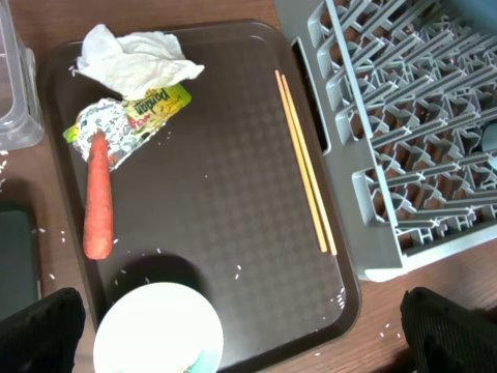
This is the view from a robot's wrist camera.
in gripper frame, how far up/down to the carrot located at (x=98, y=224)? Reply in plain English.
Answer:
The gripper should go 110 mm down.
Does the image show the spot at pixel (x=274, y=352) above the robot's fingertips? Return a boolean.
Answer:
False.
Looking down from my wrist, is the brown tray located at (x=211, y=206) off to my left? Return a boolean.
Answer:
true
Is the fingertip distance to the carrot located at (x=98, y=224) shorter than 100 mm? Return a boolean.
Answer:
false
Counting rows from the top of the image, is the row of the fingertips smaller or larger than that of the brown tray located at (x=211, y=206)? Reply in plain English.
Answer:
The row number is larger for the fingertips.
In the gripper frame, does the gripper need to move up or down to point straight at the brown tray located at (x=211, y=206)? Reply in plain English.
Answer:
Shift down.
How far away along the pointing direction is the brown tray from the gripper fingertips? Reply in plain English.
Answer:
Close to 272 mm.
